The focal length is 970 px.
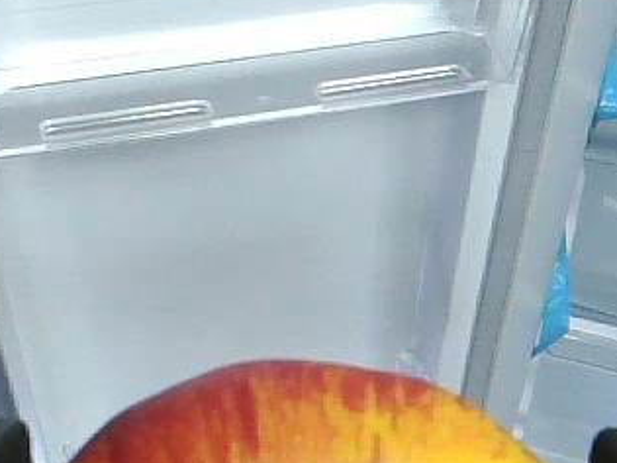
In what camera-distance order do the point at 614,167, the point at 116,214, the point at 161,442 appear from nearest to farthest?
the point at 161,442, the point at 116,214, the point at 614,167

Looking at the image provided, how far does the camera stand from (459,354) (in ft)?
2.34

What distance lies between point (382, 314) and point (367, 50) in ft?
0.82

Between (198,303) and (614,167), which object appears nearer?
(198,303)

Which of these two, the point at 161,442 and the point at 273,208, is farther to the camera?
the point at 273,208

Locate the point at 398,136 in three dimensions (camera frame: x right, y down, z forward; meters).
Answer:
(0.056, -0.059, 0.604)

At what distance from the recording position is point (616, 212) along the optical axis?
126.7cm

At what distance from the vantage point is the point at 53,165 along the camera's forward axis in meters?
0.55

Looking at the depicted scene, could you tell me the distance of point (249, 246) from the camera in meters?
0.63

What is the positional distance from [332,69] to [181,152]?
11.3 centimetres

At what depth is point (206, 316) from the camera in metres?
0.66

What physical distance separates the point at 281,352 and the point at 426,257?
0.12 metres

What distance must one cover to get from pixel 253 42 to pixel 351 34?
0.179 ft

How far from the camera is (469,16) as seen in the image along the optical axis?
533mm

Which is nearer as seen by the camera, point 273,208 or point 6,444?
point 6,444

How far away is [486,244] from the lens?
671 mm

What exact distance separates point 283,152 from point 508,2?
0.521ft

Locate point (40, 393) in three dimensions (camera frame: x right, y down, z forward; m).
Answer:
(-0.169, 0.103, 0.615)

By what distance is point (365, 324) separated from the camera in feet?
2.32

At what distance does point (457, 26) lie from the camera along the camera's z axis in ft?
1.76

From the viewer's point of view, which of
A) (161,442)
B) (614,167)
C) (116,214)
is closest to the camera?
(161,442)

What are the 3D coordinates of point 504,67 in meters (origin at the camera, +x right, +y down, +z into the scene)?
(0.101, -0.084, 0.502)

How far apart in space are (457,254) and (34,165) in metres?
0.28
